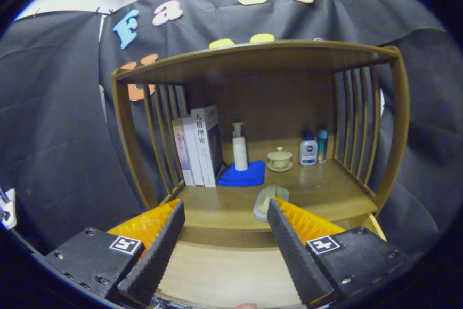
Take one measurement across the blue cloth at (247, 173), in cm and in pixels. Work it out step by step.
Physical span: about 12.8 cm
Edges: (223, 173), (264, 173)
Span in pixels = 264 - 223 = 41 px
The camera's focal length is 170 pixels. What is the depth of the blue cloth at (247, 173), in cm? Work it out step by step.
Depth = focal length * physical span / span in pixels = 170 * 12.8 / 41 = 53.1 cm
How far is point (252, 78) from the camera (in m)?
0.551
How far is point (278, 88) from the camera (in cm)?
54.6
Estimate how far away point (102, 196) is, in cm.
83.9
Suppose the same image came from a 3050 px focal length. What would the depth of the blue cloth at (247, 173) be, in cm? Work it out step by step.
Depth = focal length * physical span / span in pixels = 3050 * 12.8 / 41 = 952.2 cm
